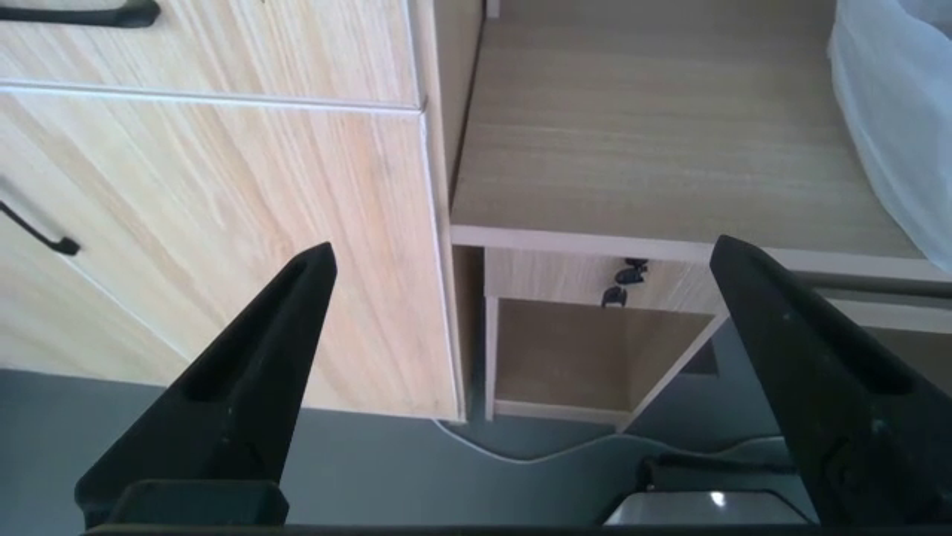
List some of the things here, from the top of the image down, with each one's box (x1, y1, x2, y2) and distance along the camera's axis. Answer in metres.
white plastic bag: [830, 0, 952, 272]; 0.410 m
wooden drawer unit: [0, 0, 421, 107]; 0.304 m
light wood cabinet: [451, 0, 952, 429]; 0.478 m
light wood cabinet: [0, 92, 455, 417]; 0.462 m
light wood cabinet: [0, 217, 187, 384]; 0.788 m
wooden drawer unit: [485, 249, 723, 314]; 0.504 m
wooden drawer unit: [486, 298, 723, 426]; 0.981 m

